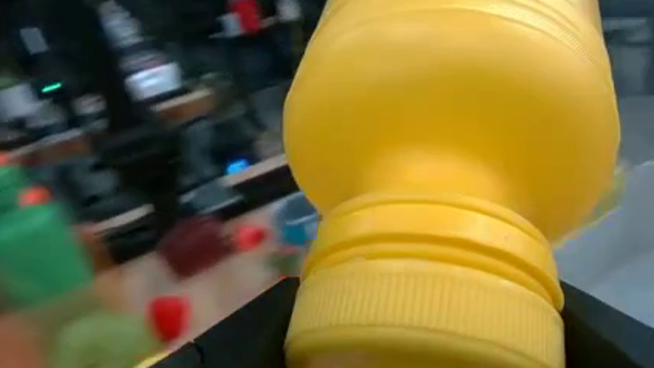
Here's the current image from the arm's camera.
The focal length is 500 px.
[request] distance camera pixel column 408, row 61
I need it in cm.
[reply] 8.7 cm
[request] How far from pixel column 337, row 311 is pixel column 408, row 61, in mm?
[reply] 44 mm
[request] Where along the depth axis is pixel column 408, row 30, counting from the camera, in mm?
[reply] 88 mm
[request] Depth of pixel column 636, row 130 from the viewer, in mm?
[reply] 2595 mm
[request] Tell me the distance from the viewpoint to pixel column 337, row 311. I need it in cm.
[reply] 7.2 cm
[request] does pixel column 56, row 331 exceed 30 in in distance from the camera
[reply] No
